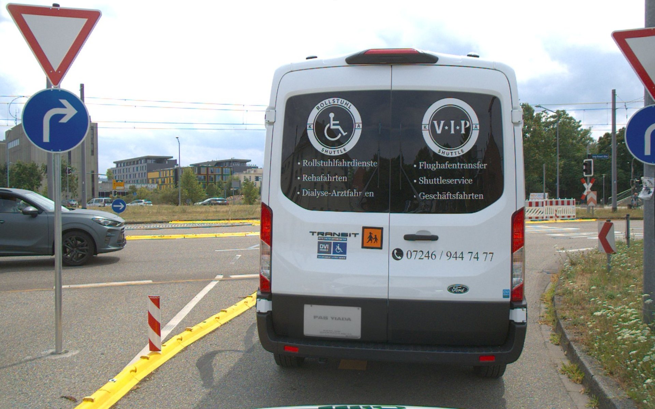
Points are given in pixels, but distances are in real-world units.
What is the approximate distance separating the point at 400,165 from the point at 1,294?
294 inches

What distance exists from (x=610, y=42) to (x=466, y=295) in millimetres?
3632

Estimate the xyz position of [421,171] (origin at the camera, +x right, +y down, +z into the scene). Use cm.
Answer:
(62, -19, 383)

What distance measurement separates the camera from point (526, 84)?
387 centimetres

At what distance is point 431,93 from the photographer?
3.81 metres

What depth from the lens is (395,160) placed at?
379cm

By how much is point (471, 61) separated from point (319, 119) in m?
1.15

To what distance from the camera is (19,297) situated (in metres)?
8.22

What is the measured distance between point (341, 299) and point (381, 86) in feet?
4.80

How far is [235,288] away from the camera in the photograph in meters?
9.18

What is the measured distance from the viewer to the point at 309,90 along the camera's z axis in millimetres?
4011

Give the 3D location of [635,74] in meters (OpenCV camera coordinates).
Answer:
(3.27, -1.30, 5.96)

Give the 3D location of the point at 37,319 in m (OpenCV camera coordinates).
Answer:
(-3.61, 1.38, 6.73)

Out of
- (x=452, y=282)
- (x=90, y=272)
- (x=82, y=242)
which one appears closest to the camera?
(x=452, y=282)

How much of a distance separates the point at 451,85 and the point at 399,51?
43 cm

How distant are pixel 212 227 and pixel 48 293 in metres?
14.1

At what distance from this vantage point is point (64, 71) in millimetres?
5272

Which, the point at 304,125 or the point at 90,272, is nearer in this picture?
the point at 304,125

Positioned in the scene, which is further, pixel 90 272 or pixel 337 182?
pixel 90 272

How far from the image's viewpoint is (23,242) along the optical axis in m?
11.2

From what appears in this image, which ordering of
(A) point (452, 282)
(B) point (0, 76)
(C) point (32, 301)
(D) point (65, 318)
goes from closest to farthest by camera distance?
(A) point (452, 282), (B) point (0, 76), (D) point (65, 318), (C) point (32, 301)

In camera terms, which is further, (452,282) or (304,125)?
(304,125)

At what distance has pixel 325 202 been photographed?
12.9 ft
